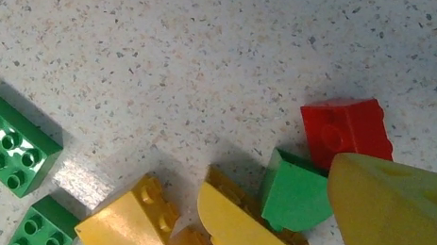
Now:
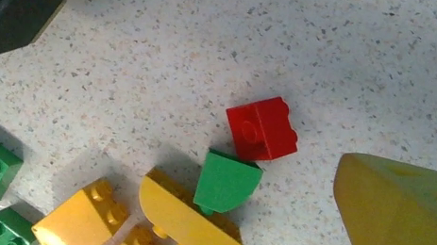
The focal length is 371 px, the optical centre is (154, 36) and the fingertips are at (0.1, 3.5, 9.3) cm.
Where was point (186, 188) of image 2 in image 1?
[247, 192]
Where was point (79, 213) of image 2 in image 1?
[128, 216]
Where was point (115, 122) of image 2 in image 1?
[166, 112]
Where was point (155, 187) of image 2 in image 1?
[215, 194]
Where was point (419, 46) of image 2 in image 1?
out of view
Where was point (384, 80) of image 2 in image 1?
out of view
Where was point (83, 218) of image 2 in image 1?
[132, 221]
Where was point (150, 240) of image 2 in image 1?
out of view
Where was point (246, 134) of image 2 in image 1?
[328, 139]
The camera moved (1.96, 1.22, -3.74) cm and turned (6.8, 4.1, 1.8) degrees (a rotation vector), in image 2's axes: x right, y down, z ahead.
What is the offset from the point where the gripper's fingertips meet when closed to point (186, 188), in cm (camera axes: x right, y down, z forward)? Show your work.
Match in image 1: (247, 192)
Lens distortion: small
Corrected for the turn = (247, 192) rotated by (-6.8, -4.1, -1.8) degrees = (230, 241)
Parallax in y = 241 - 188 = 53 px
Pixels from centre = 241 - 36 = 205 px
Depth = (focal length * move down - pixels from centre * move ahead) / parallax = (371 * 1.22 - 205 * (-3.74)) / 53 = (452.62 - (-766.7)) / 53 = 1219.32 / 53 = 23.0 cm
Right of the camera = (x - centre x) * depth / focal length = (186 - 154) * 23.0 / 371 = 2.0 cm
Down from the camera = (y - centre y) * depth / focal length = (188 - 36) * 23.0 / 371 = 9.4 cm
From the fingertips = (right, down, depth) - fingertips = (2.0, 9.4, 23.0) - (0.1, 3.5, 9.3) = (1.9, 5.9, 13.7) cm
Between the fingers? no
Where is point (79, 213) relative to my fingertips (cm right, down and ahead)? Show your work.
Match in image 1: (128, 216)
Lens distortion: small
Corrected for the turn = (128, 216) rotated by (-6.8, -4.1, -1.8) degrees = (105, 277)
Parallax in y = 277 - 213 = 64 px
Pixels from centre = 277 - 36 = 241 px
Depth = (focal length * move down - pixels from centre * move ahead) / parallax = (371 * 1.22 - 241 * (-3.74)) / 64 = (452.62 - (-901.34)) / 64 = 1353.96 / 64 = 21.2 cm
Right of the camera = (x - centre x) * depth / focal length = (79 - 154) * 21.2 / 371 = -4.3 cm
Down from the camera = (y - centre y) * depth / focal length = (213 - 36) * 21.2 / 371 = 10.1 cm
From the fingertips = (right, down, depth) - fingertips = (-4.3, 10.1, 21.2) - (0.1, 3.5, 9.3) = (-4.4, 6.6, 11.9) cm
Between the fingers? no
